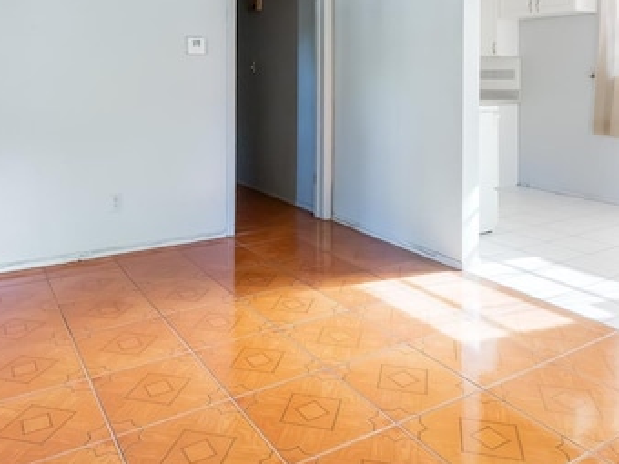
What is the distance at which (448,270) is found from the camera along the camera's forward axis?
151 inches

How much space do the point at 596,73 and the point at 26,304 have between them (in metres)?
5.16

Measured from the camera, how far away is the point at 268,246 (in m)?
4.33

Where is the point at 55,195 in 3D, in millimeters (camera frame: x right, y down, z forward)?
(-1621, -235, 3828)

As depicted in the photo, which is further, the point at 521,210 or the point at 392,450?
the point at 521,210

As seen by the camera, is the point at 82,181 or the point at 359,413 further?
the point at 82,181

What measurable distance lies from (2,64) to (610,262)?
3.94m

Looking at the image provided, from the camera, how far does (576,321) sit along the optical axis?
9.81ft

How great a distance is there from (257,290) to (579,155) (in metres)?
4.06

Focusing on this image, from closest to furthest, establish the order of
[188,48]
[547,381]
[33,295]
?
[547,381] < [33,295] < [188,48]

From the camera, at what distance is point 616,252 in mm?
4168

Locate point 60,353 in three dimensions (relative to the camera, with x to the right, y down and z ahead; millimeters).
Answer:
(-1076, 524, 2630)

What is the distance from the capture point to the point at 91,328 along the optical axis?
2.91 meters

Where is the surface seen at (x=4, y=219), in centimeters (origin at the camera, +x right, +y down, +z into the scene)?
(-187, -8, 368)

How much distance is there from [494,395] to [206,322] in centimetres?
138

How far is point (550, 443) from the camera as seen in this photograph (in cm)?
198

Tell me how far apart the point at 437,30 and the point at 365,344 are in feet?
7.03

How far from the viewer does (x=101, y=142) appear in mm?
3933

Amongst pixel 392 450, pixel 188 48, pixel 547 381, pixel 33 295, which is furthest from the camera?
pixel 188 48

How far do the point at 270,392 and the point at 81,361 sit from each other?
854mm

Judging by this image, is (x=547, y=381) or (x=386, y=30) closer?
(x=547, y=381)

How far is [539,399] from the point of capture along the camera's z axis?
2.25 m

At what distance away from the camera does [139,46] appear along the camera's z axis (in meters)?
3.96
